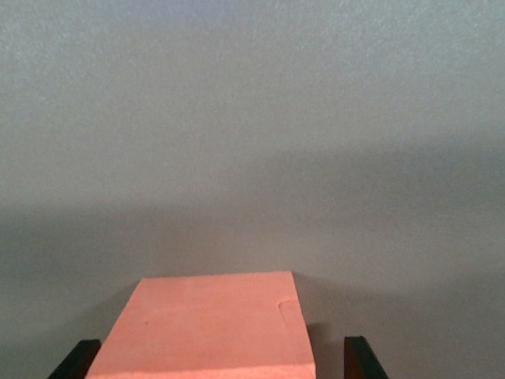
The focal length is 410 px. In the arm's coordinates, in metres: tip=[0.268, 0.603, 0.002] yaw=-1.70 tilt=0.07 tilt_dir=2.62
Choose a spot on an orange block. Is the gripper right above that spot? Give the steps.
Orange block: at (202, 346)
Spot straight below the gripper: (226, 337)
Error right in the image ≈ -0.002 m
Error up in the image ≈ 0.024 m, after correcting for the viewing angle (in raw pixels, the point is below the landing spot)
Image right, in the arm's axes = (cos(yaw), sin(yaw)) = (cos(-1.70), sin(-1.70)) = (-0.129, -0.992)
Image up, in the arm's axes = (-sin(yaw), cos(yaw)) = (0.992, -0.129)
Move = error right × image right + error up × image up = -0.002 × (-0.129, -0.992) + 0.024 × (0.992, -0.129) = (0.024, -0.001) m
Target = tip + move = (0.268, 0.603) + (0.024, -0.001) = (0.292, 0.602) m
Distance to move = √(0.024² + (-0.001)²) = 0.024 m
Lined up (within 0.02 m)? 0.024 ≥ 0.02, so no
